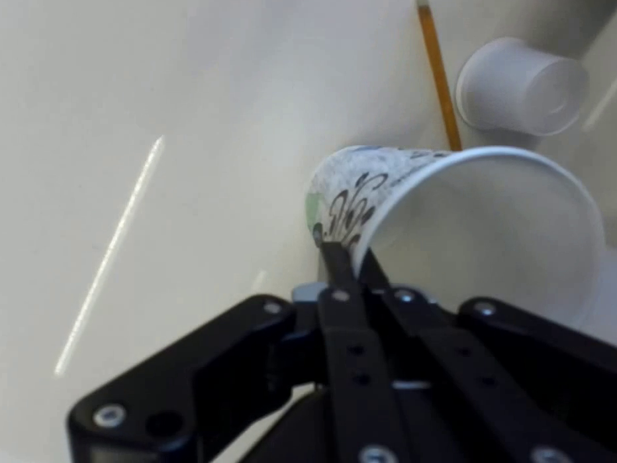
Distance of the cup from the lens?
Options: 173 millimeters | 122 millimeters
173 millimeters
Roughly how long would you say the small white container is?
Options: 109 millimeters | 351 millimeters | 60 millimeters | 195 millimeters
60 millimeters
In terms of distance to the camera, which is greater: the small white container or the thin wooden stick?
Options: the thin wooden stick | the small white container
the thin wooden stick
